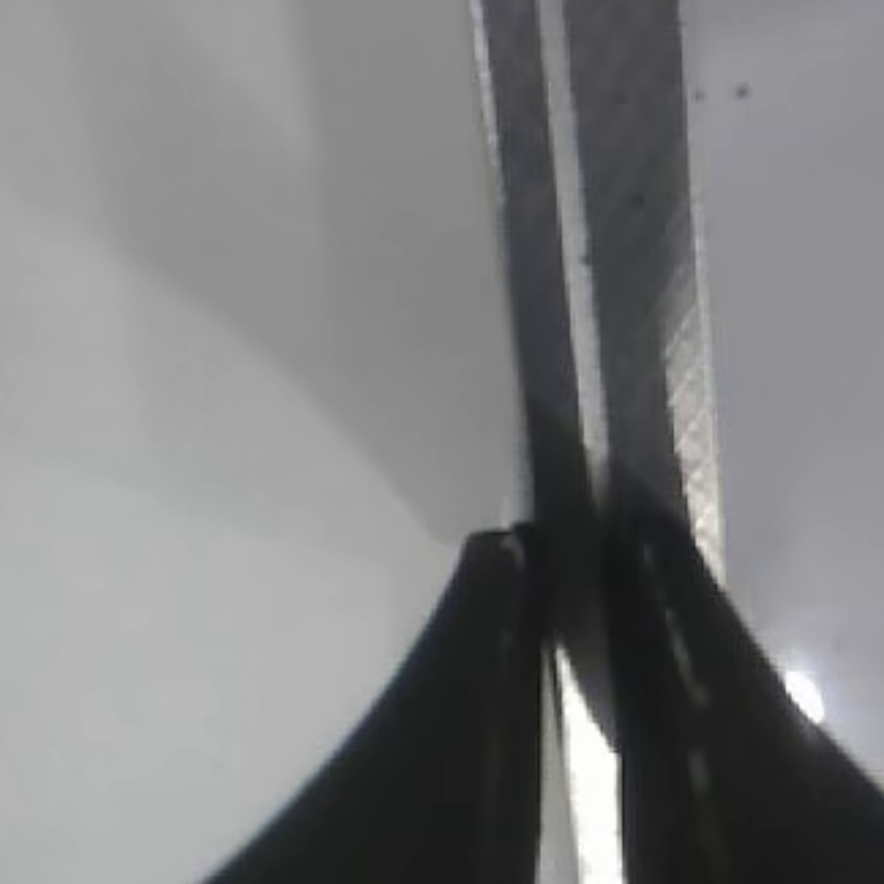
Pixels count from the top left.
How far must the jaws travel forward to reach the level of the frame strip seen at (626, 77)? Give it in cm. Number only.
0.5
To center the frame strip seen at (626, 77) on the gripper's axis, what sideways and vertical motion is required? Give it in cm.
right: 0.3 / up: 5.3
